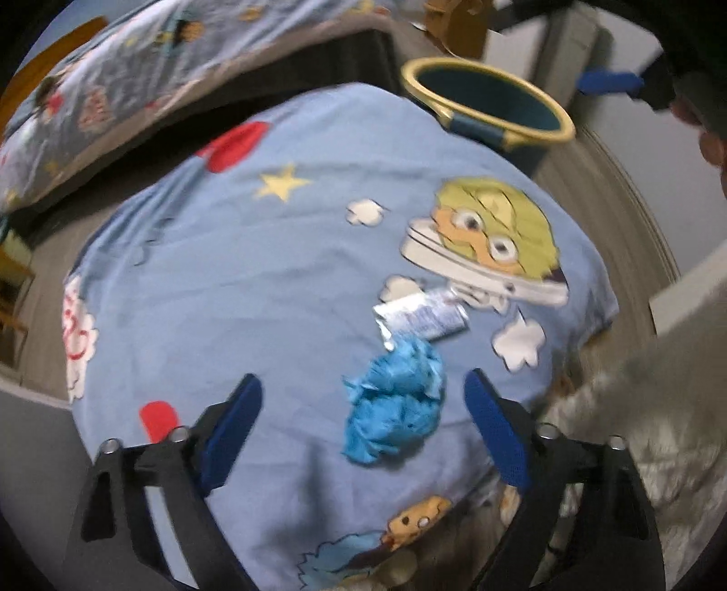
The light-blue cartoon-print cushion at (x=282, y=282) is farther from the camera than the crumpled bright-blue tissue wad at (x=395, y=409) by 6.1 centimetres.
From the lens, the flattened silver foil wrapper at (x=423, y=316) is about 17.6 centimetres away.
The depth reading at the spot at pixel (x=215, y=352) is 17.6 centimetres.
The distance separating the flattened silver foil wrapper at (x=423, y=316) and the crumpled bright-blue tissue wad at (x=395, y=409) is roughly 6.4 centimetres.
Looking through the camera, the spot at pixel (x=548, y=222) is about 21.5 centimetres away.
